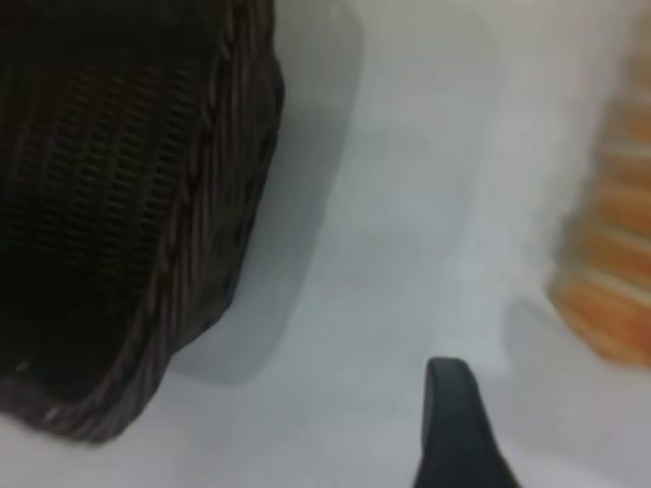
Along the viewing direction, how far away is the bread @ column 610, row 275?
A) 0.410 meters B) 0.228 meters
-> B
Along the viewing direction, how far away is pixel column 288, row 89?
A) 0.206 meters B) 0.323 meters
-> B
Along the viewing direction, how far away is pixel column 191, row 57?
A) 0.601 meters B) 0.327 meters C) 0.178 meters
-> B
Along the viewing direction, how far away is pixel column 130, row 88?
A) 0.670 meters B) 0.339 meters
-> B
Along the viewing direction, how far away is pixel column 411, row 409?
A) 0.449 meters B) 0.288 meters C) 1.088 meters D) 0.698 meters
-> B
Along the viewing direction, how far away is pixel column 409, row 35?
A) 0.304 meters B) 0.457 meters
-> A
